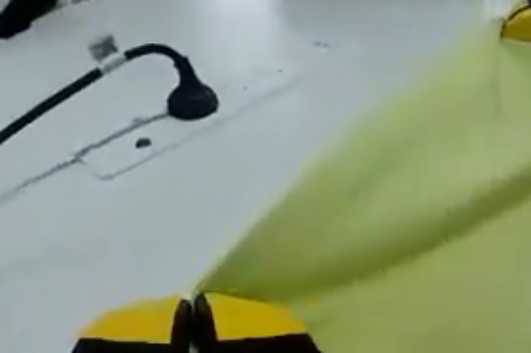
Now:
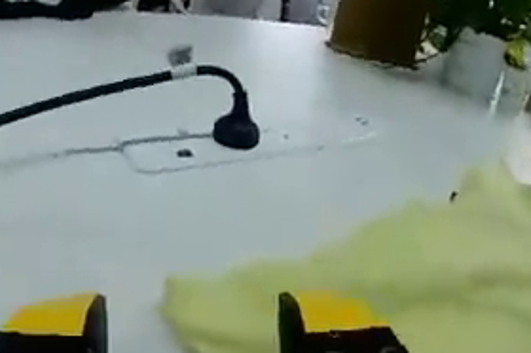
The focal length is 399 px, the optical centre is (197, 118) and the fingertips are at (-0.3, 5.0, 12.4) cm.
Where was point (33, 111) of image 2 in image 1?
out of view
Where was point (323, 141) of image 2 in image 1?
[284, 79]
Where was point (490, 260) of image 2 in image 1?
[482, 158]
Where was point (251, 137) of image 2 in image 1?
[207, 102]
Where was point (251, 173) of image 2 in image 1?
[217, 137]
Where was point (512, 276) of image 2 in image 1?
[506, 168]
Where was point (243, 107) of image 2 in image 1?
[189, 74]
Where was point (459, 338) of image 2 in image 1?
[464, 261]
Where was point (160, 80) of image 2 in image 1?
[92, 79]
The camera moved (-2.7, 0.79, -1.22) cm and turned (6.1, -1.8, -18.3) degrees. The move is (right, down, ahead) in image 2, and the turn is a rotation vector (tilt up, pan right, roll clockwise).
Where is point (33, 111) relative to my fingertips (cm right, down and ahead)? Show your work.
In image 1: out of view, so can't triangulate
Depth by eye: about 22.7 cm
Right of the camera: about -9.9 cm
Down from the camera: about -0.5 cm
Offset = (right, down, depth) - fingertips = (-9.9, -0.5, 22.7) - (-0.3, 5.0, 12.4) = (-9.6, -5.5, 10.3) cm
Between the fingers? no
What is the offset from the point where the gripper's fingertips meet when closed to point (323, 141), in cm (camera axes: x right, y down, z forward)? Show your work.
In image 1: (284, 79)
Lens distortion: too large to triangulate
Depth by eye: about 34.6 cm
Right of the camera: about 11.3 cm
Down from the camera: about 2.0 cm
Offset = (right, down, depth) - fingertips = (11.3, 2.0, 34.6) - (-0.3, 5.0, 12.4) = (11.6, -3.0, 22.2) cm
Between the fingers? no
